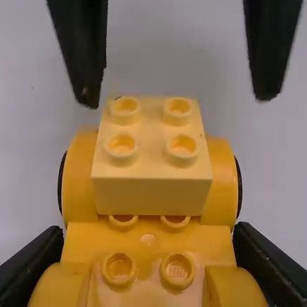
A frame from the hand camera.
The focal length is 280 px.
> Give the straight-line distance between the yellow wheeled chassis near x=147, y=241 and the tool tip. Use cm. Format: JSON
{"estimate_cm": 1.8}
